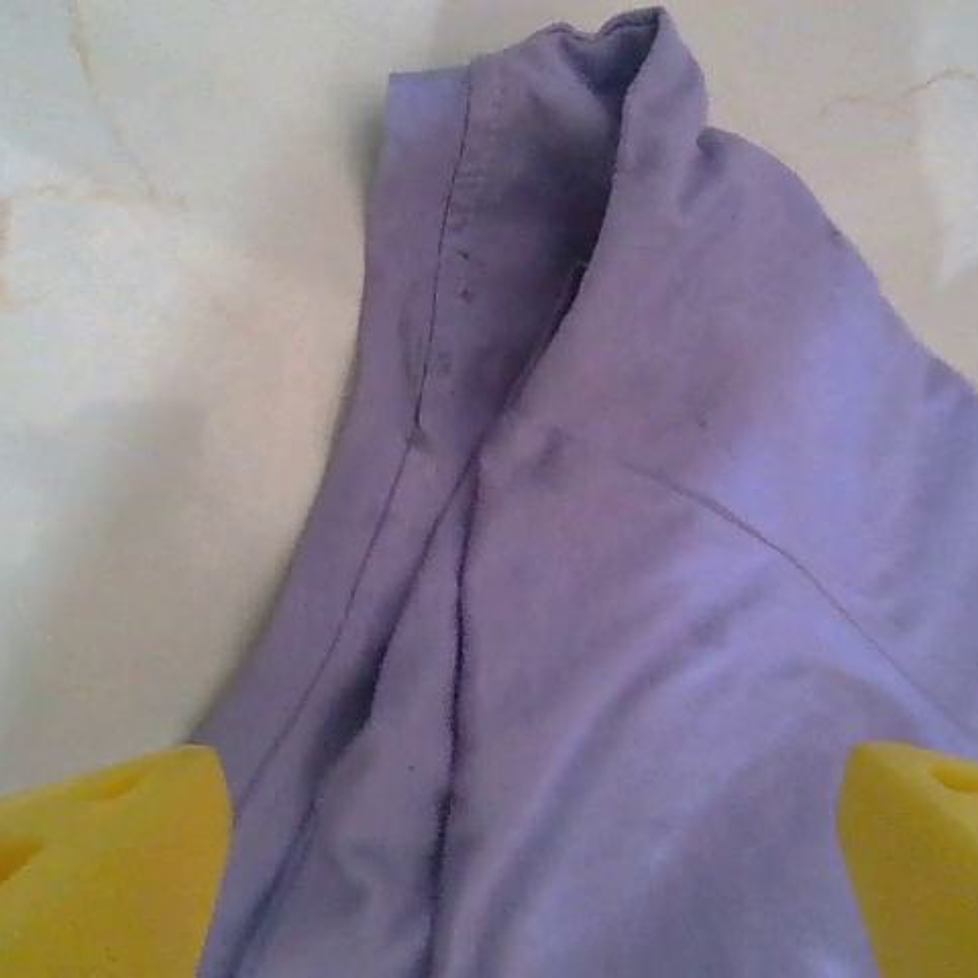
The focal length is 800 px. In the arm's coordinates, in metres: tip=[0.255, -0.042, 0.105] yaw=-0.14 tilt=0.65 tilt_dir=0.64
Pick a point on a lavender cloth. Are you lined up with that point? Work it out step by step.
Lavender cloth: at (667, 530)
Where the gripper would land, going straight down: (338, 651)
Gap right in the image ≈ 0.081 m
Gap up in the image ≈ 0.022 m
Image right, in the arm's axes = (cos(yaw), sin(yaw)) = (cos(-0.14), sin(-0.14)) = (0.990, -0.140)
Image up, in the arm's axes = (-sin(yaw), cos(yaw)) = (0.140, 0.990)
Move = gap right × image right + gap up × image up = 0.081 × (0.990, -0.140) + 0.022 × (0.140, 0.990) = (0.083, 0.010) m
Goal = tip + move = (0.255, -0.042) + (0.083, 0.010) = (0.338, -0.032) m
Distance to move = √(0.083² + 0.010²) = 0.084 m
Lined up (within 0.02 m)? 0.084 ≥ 0.02, so no
